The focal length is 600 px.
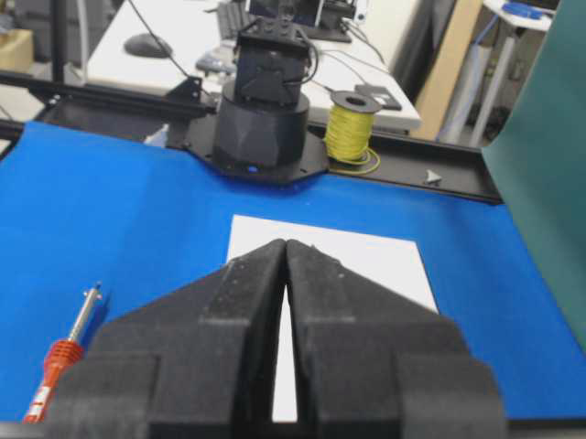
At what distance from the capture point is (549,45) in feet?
2.30

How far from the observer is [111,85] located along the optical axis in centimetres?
106.0

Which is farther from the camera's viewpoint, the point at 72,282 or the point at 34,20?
the point at 34,20

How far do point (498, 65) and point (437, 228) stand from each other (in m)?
2.10

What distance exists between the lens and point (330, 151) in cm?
88.8

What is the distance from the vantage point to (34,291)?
537 millimetres

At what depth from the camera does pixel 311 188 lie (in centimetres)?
79.4

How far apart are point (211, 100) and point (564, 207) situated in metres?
0.60

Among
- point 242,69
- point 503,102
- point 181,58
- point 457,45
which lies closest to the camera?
point 242,69

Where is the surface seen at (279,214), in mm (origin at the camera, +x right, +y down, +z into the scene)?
(-12, -16, 723)

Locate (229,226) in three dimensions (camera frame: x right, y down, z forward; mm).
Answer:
(-69, -2, 681)

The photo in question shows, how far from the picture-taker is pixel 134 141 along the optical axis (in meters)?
0.84

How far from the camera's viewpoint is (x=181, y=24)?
144.0cm

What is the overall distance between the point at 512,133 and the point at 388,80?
562mm

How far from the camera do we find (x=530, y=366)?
559 millimetres

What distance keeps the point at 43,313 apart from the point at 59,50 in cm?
59.8

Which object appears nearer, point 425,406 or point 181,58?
point 425,406

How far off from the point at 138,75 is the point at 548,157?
732 mm

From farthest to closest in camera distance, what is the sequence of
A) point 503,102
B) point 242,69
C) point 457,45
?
point 503,102 > point 457,45 > point 242,69

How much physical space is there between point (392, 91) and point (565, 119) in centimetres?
62.9

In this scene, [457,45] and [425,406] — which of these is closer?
[425,406]

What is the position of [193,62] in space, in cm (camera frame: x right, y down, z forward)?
(-19.3, -33.4, 120.2)

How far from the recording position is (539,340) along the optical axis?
0.59m
